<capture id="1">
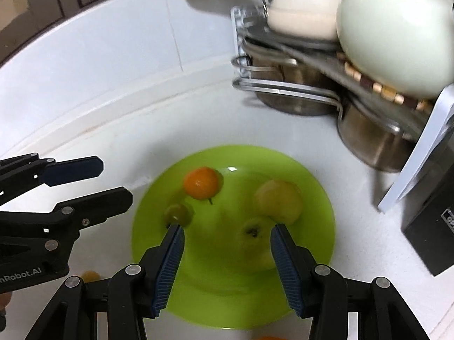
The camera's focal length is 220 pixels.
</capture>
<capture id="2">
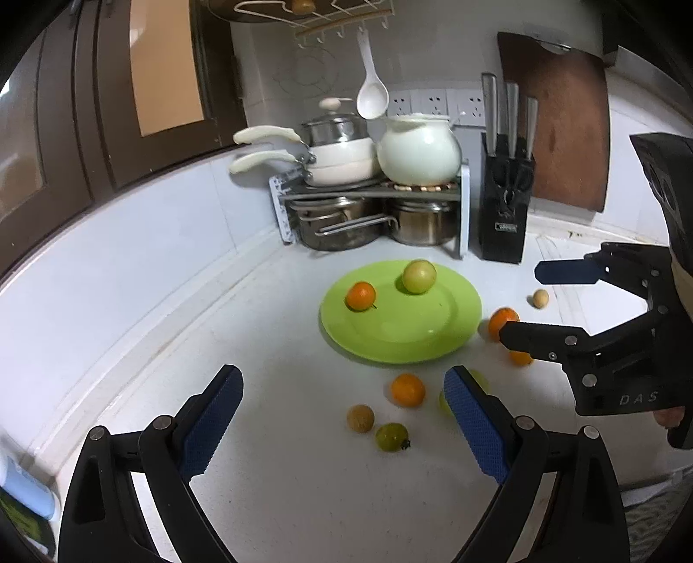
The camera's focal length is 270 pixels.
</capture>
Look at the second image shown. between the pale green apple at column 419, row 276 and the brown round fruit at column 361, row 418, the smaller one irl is the brown round fruit.
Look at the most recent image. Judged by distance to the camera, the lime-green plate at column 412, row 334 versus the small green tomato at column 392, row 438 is farther.
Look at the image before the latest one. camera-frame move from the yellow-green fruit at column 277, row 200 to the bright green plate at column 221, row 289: 5.2cm to the left, 8.4cm down and 1.2cm back
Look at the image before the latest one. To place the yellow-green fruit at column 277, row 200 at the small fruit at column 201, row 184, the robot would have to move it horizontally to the left in the image.
